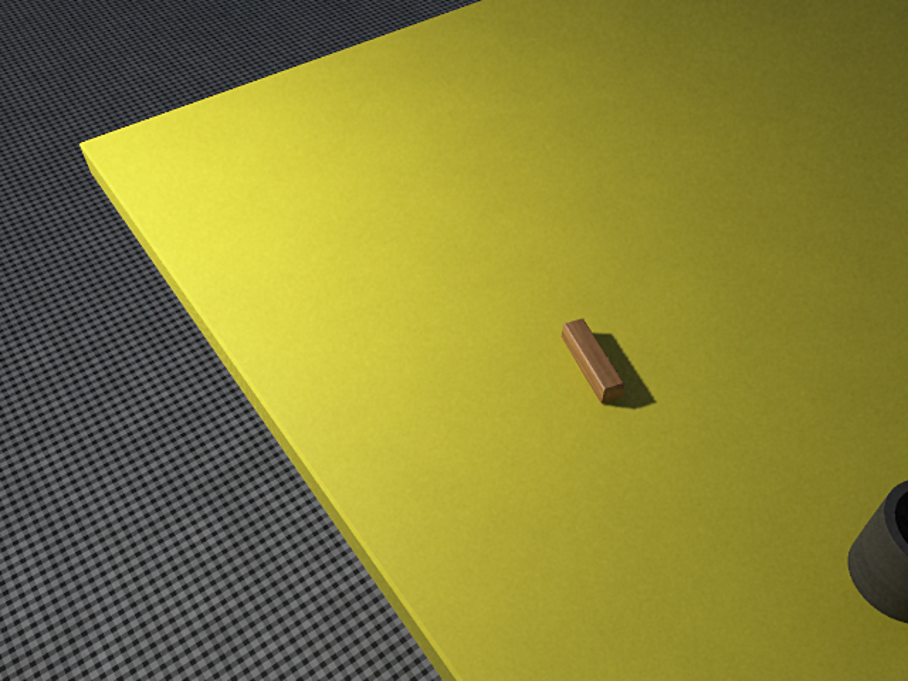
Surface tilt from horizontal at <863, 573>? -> 88°.
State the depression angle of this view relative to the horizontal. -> 49°.
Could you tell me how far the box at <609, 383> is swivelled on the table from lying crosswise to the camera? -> 70°.
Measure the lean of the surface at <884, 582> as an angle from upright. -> 1°.
